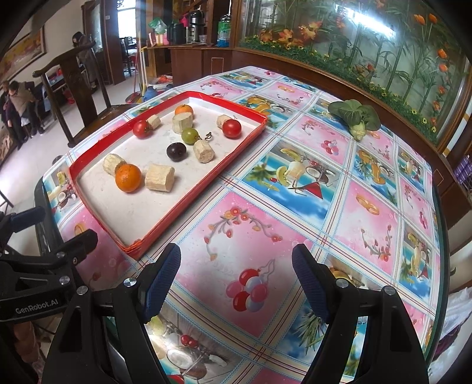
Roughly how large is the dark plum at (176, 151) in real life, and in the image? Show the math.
Physical size ≈ 2.7 cm
Endpoints: (176, 142), (176, 162)
Size in the image = 162 − 142 = 20 px
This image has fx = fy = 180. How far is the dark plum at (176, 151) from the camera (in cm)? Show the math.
Distance from the camera = focal length × physical size ÷ size in the image = 180 × 2.7 ÷ 20 = 24.3 cm
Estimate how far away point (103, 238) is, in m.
0.17
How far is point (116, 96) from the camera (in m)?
2.02
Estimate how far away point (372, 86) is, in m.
0.76
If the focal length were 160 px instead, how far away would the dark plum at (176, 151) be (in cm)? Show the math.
Distance from the camera = focal length × physical size ÷ size in the image = 160 × 2.7 ÷ 20 = 21.6 cm
